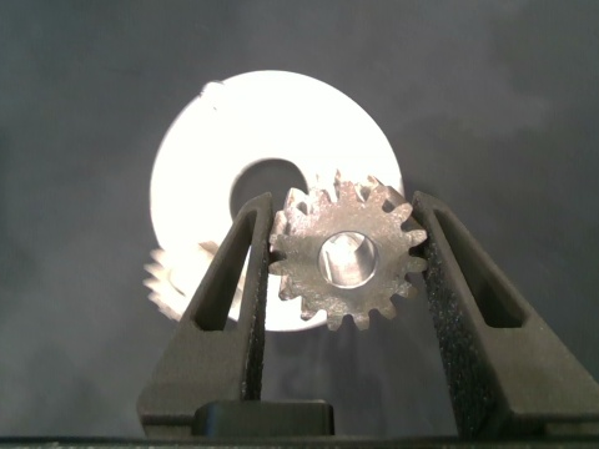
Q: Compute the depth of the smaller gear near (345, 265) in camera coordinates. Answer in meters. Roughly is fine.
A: 0.11 meters
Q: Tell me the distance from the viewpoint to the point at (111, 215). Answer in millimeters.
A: 252 millimeters
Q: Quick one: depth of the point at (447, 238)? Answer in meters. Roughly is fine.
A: 0.10 meters
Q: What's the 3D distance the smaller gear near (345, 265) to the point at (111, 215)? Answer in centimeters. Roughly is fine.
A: 19 centimeters
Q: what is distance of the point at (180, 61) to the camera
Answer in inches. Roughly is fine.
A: 9 inches
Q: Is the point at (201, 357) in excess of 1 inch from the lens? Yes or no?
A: Yes
